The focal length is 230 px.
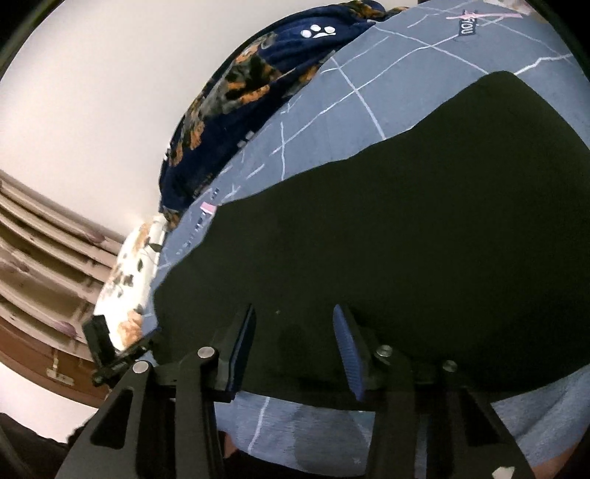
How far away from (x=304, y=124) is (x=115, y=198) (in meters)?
0.964

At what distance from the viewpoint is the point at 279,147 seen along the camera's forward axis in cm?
28.9

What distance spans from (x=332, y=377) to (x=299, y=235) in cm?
10.0

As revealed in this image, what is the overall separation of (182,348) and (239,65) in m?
0.494

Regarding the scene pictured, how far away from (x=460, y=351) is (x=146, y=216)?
44.45 inches

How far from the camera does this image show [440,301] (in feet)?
0.281

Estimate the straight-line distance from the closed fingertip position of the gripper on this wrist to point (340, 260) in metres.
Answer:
0.041

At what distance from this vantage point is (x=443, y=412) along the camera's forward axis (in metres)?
0.045

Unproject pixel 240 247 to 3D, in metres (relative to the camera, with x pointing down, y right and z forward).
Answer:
(-0.003, -0.054, 0.226)

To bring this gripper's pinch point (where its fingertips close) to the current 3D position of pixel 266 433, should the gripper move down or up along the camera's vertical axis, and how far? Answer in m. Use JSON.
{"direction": "down", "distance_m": 0.085}

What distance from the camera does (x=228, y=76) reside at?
13.42 inches

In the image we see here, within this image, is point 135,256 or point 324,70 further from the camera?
point 135,256

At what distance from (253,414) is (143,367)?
4.29 inches

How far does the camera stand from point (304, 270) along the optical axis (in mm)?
150

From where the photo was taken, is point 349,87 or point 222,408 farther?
point 349,87

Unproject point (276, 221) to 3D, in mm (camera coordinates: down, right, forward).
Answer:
(-25, -15, 195)

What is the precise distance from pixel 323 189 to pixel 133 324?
2.569 feet

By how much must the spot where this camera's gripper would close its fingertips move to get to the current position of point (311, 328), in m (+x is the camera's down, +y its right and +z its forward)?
(0.010, 0.009, 0.001)

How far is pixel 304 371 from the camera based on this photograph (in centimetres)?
12.2

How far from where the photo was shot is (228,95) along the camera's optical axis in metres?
0.353

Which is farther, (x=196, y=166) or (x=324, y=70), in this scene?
(x=196, y=166)

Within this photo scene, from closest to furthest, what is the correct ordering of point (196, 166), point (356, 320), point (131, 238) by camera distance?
point (356, 320) → point (196, 166) → point (131, 238)

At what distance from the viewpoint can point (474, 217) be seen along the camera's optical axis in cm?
8.2

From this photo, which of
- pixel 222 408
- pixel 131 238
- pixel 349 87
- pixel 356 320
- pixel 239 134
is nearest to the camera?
pixel 356 320

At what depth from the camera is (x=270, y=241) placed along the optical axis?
19.2cm

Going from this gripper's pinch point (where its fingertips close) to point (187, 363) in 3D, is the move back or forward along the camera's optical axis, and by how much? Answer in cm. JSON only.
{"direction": "back", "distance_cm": 6.3}

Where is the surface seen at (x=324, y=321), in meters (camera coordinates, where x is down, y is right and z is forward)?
(0.041, 0.017, 0.126)
